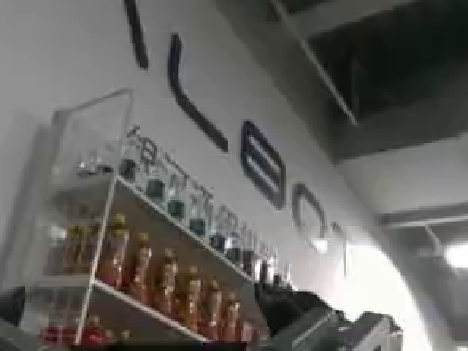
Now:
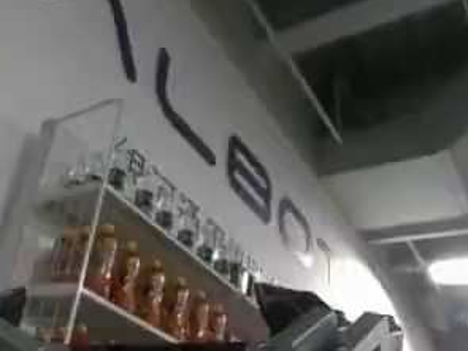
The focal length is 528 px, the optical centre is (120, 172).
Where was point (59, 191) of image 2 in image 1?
[71, 181]
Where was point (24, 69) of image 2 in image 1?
[34, 60]
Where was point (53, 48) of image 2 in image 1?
[63, 38]
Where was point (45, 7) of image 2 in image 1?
out of view
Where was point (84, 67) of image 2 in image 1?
[95, 57]
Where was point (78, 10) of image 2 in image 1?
out of view
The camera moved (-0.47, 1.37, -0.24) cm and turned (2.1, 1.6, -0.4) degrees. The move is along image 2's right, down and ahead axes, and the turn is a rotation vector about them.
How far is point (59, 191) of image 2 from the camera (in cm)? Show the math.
Same point in image 1: (71, 181)
Lens distortion: small
Corrected for the turn = (71, 181) rotated by (-2.1, -1.6, 0.4) degrees = (56, 200)
Disparity in y = 200 - 191 = 9 px, too small to triangulate
Depth by eye: about 61.6 cm
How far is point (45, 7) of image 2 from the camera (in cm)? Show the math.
Same point in image 1: out of view, so can't triangulate
Depth by eye: about 72.4 cm
